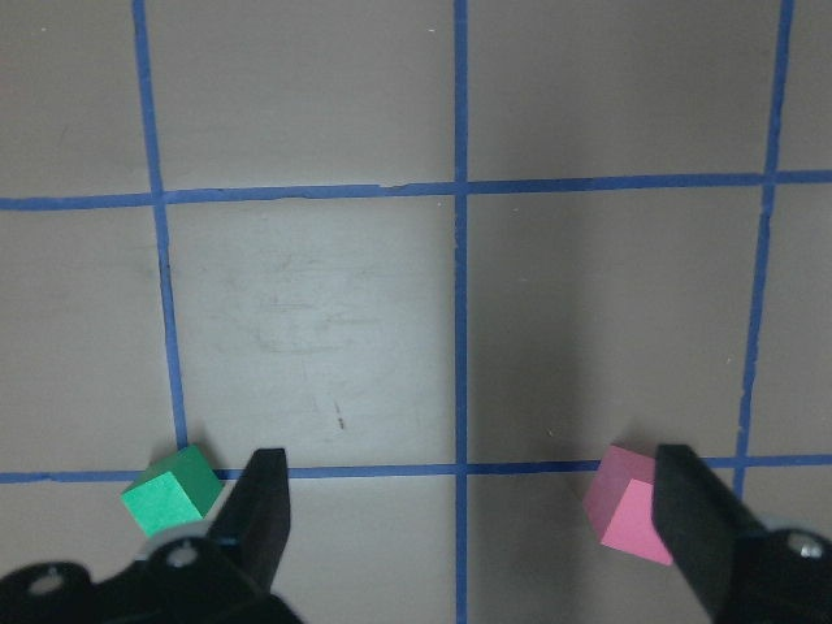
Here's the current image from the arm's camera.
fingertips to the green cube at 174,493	411 mm
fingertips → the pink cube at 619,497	364 mm
